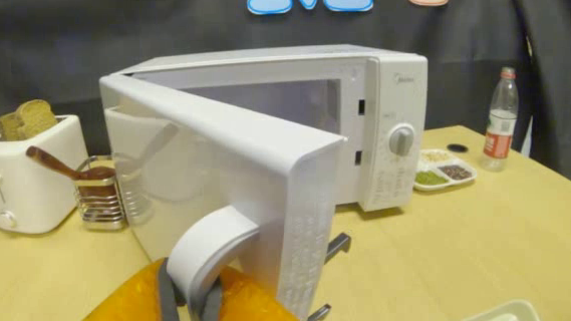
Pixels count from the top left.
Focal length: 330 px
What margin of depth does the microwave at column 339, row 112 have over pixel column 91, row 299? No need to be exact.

14 cm

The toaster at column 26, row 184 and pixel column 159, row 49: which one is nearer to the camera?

the toaster at column 26, row 184

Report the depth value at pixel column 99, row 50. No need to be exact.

62 cm

